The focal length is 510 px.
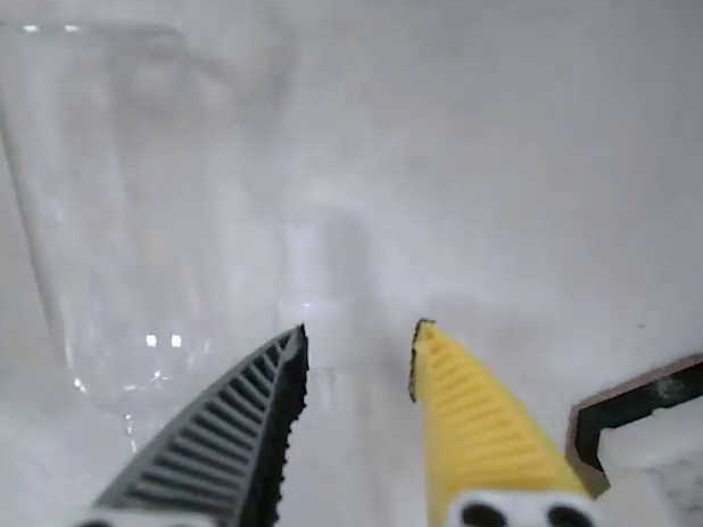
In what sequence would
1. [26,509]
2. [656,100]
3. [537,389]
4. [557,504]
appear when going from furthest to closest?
1. [26,509]
2. [537,389]
3. [656,100]
4. [557,504]

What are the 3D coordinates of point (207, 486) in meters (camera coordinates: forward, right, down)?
(0.082, -0.023, 0.036)

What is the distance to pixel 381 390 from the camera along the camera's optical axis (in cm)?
15.8

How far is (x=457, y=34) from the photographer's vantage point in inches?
5.07

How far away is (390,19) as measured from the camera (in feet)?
0.43

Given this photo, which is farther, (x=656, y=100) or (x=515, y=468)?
(x=656, y=100)

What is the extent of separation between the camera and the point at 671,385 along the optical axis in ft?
0.47

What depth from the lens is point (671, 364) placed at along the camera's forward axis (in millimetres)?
141

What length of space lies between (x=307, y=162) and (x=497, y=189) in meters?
0.05

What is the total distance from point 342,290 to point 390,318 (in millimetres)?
16

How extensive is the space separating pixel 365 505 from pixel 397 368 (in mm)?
52

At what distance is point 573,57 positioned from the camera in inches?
4.95

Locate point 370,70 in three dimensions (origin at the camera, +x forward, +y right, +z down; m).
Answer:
(0.135, 0.005, -0.050)

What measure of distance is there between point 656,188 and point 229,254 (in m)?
0.12

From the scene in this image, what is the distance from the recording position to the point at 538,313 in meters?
0.14

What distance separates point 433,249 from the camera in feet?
0.47

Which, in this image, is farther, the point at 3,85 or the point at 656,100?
the point at 3,85
